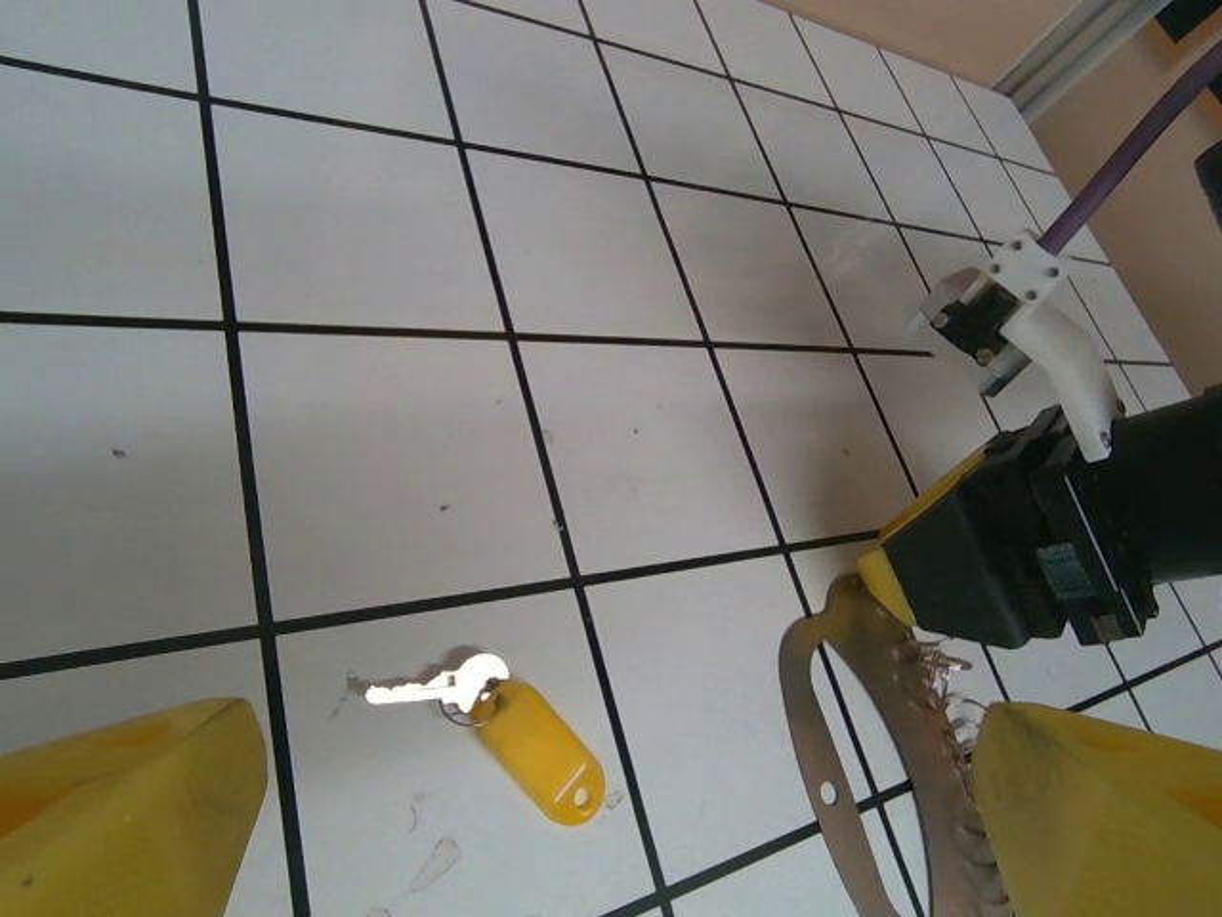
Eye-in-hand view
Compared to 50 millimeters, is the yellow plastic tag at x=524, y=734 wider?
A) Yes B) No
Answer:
B)
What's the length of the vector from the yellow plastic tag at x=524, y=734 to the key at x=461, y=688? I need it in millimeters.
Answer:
23 millimeters
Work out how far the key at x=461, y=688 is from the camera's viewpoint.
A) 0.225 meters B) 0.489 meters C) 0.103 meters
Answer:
A)
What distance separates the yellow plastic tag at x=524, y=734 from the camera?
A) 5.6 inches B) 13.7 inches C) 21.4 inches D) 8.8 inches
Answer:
D)
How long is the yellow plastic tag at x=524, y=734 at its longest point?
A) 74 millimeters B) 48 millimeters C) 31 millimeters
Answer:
B)
